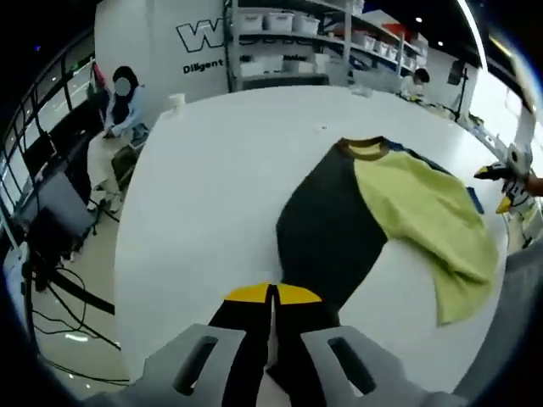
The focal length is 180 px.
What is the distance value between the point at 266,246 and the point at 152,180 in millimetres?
272

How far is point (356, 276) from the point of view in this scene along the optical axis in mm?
171

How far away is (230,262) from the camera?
191 mm

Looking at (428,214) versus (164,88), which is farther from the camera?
(164,88)

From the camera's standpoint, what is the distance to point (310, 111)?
1.718ft

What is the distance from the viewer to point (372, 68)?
7.852 ft

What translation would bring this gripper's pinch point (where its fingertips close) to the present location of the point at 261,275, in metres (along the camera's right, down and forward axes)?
(-0.012, 0.027, 0.056)

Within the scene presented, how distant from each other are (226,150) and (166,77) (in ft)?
7.55

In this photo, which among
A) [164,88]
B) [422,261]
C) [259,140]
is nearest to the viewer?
[422,261]

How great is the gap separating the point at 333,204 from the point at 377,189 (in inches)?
3.13

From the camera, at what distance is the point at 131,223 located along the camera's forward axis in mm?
225

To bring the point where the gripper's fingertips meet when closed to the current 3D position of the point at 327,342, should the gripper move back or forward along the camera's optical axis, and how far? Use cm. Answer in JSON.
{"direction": "back", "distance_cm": 7.3}

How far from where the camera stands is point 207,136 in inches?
16.15

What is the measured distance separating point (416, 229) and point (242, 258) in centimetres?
22.0

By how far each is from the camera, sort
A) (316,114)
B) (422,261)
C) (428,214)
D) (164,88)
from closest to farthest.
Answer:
(422,261) → (428,214) → (316,114) → (164,88)

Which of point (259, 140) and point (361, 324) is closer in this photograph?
point (361, 324)

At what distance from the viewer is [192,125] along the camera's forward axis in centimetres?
48.1

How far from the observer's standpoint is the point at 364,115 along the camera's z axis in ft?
1.75

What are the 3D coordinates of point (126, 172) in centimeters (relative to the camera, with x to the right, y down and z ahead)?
(-161.3, -33.3, 144.8)

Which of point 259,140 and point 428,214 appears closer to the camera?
point 428,214

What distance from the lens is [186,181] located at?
0.947 feet

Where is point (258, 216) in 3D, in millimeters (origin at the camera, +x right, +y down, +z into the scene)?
(-22, 18, 235)

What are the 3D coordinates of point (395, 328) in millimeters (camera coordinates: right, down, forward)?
(128, 133, 124)

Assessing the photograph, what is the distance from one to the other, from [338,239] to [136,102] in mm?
1805

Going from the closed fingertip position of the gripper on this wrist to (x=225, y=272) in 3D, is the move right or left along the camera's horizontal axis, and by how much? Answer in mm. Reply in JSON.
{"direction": "left", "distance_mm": 52}

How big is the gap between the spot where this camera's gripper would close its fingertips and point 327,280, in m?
0.08

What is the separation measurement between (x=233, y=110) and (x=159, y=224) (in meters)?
0.47
